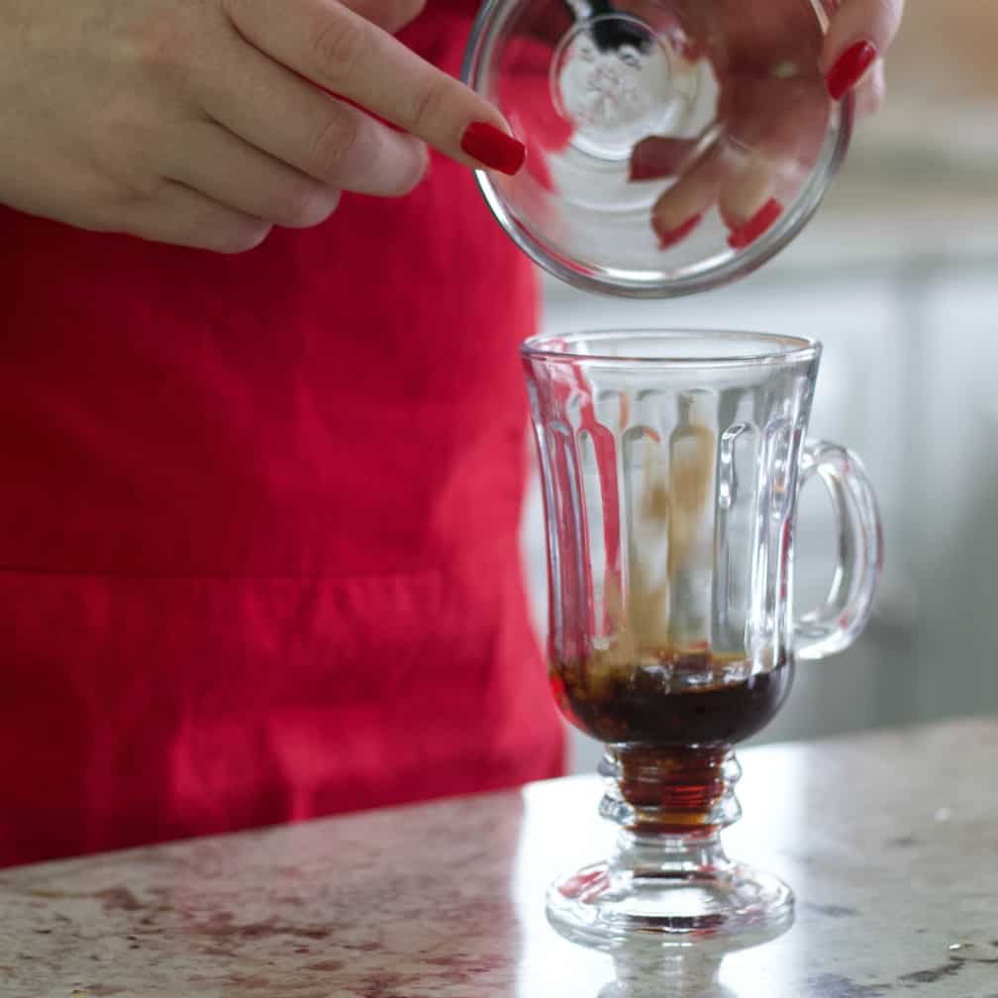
Operator: How far does the mug handle located at [851, 551] sit from the glass rim located at [663, 336]? Reply in plain English.
Robot: My estimate is 7.6 cm.
Operator: I need to know: is the spot at pixel [848, 781] nearer the camera than the glass rim located at [663, 336] is?
Robot: Nope
Operator: what is distance of the mug handle located at [851, 551] to the camera
Reply in plain English.
Robot: 64.5 cm, roughly.
Operator: What's the 3D distance the spot at pixel [848, 781] to the glass mug located at [680, 601]? Reply in plain English.
Robot: That's roughly 16.4 cm.
Operator: distance camera the glass mug located at [680, 601]
Reply in plain English.
Robot: It's about 59.5 cm away.
Operator: I want to know how far the spot at pixel [415, 102] is from the spot at pixel [285, 850]. Reply in plain English.
Robot: About 20.6 cm.
Operator: Find the distance between the spot at pixel [848, 554] and the camera. Reply in plain English.
Robot: It's about 64.5 cm away.
Operator: How much distance separates the camera from the spot at pixel [285, 850]? Reply in plain English.
Robot: Somewhere near 67.2 cm.
